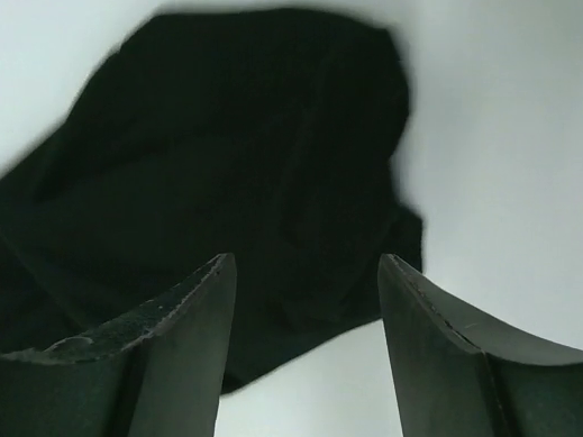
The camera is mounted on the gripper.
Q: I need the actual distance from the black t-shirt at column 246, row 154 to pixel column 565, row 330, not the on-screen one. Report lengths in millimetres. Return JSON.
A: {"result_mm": 222}
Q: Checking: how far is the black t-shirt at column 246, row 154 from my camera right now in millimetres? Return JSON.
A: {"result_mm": 280}
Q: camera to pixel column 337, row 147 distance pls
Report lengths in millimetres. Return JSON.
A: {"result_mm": 271}
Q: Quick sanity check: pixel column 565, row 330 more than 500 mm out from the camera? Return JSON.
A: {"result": false}
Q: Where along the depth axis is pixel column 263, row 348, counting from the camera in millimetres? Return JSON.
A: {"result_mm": 305}
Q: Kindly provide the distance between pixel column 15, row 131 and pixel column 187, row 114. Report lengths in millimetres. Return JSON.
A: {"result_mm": 166}
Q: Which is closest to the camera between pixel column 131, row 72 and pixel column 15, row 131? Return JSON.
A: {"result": "pixel column 131, row 72"}
